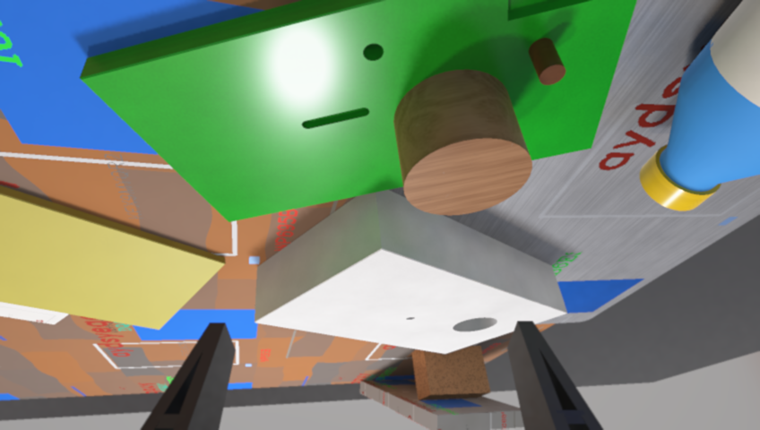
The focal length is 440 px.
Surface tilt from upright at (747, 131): 44°
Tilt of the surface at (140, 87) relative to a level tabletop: 0°
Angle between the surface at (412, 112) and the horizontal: 90°
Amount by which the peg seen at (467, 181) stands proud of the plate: 34 millimetres
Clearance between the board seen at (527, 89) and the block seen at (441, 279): 7 millimetres
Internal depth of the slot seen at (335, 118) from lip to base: 3 millimetres
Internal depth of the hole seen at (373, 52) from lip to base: 6 millimetres
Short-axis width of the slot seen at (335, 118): 5 millimetres
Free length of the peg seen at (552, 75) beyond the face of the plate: 14 millimetres
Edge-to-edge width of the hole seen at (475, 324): 35 millimetres
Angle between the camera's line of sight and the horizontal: 31°
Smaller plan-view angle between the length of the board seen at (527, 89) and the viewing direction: 81°
